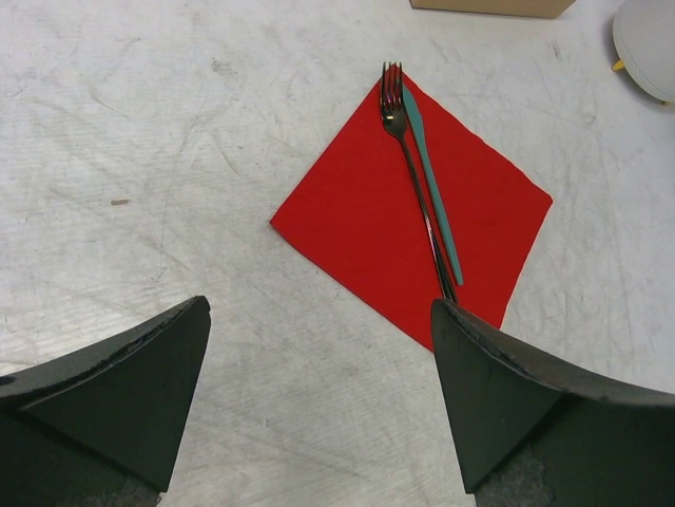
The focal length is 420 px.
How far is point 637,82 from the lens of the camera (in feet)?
1.59

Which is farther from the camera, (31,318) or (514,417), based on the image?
(31,318)

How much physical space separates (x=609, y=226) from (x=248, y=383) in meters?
0.40

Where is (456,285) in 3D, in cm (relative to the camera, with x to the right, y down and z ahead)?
(9.9, 2.3, 34.1)

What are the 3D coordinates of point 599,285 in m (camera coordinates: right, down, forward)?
(0.260, 0.027, 0.403)

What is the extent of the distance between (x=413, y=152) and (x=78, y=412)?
0.33m

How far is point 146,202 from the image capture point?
272mm

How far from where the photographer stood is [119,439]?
0.09m

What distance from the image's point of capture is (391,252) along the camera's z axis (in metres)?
0.33

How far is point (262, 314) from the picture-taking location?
0.923ft

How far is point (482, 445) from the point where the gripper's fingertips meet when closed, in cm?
7.0

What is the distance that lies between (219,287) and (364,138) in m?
0.17

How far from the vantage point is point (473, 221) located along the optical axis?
0.36 meters

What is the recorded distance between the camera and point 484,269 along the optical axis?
0.35m

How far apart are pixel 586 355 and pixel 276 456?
293 millimetres

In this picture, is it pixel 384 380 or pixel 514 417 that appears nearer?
pixel 514 417

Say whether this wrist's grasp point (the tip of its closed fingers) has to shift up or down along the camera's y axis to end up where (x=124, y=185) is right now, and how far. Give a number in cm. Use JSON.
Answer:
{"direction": "up", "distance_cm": 6.5}

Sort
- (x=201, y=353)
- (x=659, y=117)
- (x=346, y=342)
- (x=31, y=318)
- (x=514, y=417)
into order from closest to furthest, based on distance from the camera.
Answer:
(x=514, y=417)
(x=201, y=353)
(x=31, y=318)
(x=346, y=342)
(x=659, y=117)

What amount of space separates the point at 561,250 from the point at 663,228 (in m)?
0.17

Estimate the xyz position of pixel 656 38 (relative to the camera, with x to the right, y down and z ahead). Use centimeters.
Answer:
(35.0, -23.9, 44.7)

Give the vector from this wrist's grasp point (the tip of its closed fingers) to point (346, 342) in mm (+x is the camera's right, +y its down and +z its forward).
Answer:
(13, 43, 149)

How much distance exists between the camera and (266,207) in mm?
301

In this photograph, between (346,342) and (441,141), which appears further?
(441,141)

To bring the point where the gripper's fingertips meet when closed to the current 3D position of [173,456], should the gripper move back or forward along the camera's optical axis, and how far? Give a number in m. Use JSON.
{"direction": "back", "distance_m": 0.032}

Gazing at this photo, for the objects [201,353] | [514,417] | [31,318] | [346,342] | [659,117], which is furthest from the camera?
[659,117]

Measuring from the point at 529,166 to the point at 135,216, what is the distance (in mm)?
357

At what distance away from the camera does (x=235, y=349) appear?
270 mm
